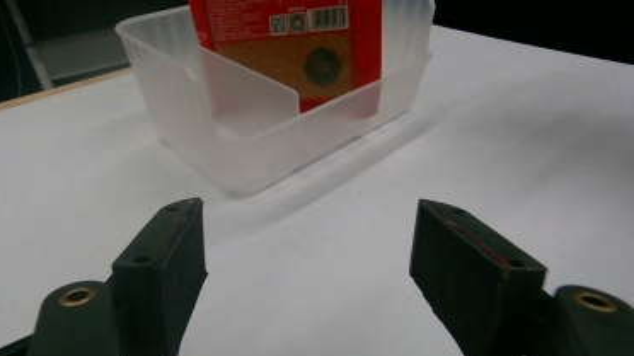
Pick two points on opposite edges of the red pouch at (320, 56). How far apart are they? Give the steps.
Real size ≈ 12.5 cm
Endpoints: (222, 56), (380, 56)
Size in the image = 380 - 222 = 158 px
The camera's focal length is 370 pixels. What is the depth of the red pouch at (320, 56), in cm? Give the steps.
Depth = focal length · real size / size in the image = 370 · 12.5 / 158 = 29.3 cm
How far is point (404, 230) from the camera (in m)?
0.232
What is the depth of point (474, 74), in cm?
42.0
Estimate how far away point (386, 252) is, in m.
0.219
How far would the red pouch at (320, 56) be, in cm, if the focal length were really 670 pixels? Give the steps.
Depth = focal length · real size / size in the image = 670 · 12.5 / 158 = 53.0 cm
